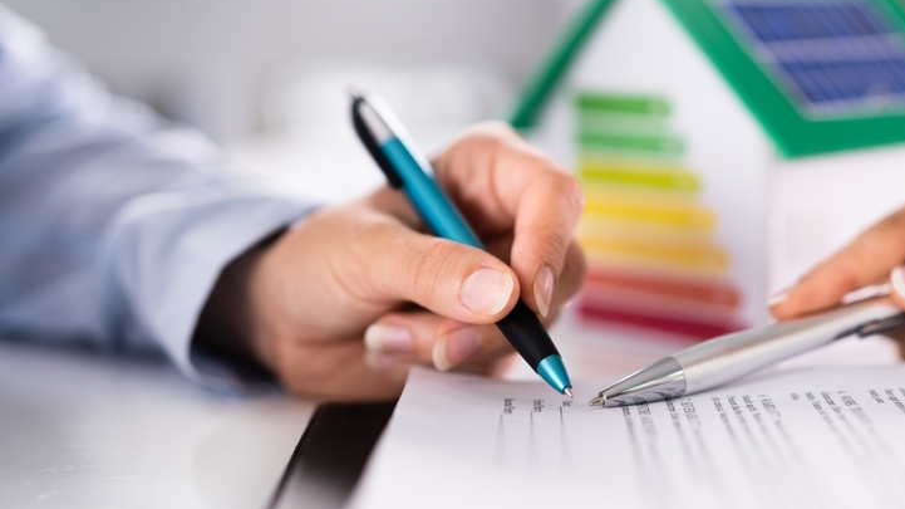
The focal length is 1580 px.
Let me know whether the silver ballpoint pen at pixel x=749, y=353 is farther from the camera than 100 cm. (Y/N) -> N.
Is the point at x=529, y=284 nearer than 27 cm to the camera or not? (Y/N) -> N.
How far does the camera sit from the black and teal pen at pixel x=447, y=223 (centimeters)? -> Around 56.9 cm.
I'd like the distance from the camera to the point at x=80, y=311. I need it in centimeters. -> Looks like 67.3 cm.
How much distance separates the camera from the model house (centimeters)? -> That's 62.2 cm.
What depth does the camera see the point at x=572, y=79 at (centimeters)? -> Close to 70.0 cm.
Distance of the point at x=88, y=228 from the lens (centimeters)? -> The camera is 70.2 cm from the point at x=88, y=228.
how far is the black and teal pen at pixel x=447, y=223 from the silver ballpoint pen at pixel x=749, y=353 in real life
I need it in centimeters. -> That's roughly 12.0 cm.
